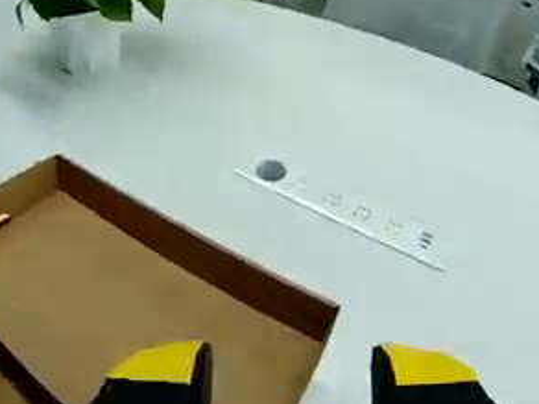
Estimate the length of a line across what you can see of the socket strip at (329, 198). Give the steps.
True span ~ 25.0 cm
Edge pixels: (258, 166), (439, 249)
Apparent span = sqrt((439 - 258)**2 + (249 - 166)**2) = 199 px
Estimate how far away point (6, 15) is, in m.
0.96
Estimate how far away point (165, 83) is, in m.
0.65
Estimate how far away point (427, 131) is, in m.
0.61
